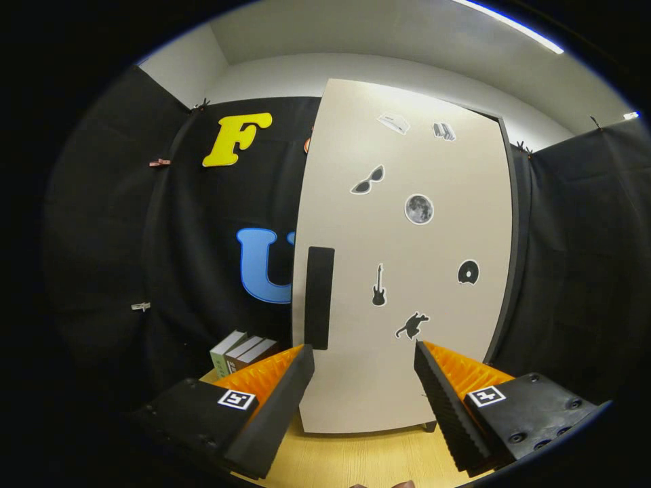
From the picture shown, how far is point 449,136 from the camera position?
30.7 cm

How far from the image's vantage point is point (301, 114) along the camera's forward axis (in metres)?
0.869

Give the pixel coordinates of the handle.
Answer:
[319, 296]

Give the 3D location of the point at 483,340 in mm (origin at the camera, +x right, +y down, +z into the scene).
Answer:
(286, 208, 299)

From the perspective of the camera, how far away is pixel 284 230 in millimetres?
827

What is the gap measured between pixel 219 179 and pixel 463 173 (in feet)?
2.965

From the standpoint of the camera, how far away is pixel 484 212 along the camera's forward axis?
305 millimetres

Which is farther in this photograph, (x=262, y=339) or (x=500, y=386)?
(x=262, y=339)

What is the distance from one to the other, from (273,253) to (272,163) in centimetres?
41.9

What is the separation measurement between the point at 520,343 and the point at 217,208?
1.698 metres

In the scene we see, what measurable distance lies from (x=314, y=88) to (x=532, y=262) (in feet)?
5.345

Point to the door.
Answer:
(399, 271)

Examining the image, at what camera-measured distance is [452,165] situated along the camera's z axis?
1.009 ft

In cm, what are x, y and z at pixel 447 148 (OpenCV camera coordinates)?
(20.0, -19.3, 30.8)

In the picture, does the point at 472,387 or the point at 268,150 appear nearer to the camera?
the point at 472,387

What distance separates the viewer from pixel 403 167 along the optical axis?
30.6 cm

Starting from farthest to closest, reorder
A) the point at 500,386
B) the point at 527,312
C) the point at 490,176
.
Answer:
the point at 527,312
the point at 490,176
the point at 500,386

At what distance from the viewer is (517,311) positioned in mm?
832

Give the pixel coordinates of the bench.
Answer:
(358, 460)

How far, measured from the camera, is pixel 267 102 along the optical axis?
34.87 inches
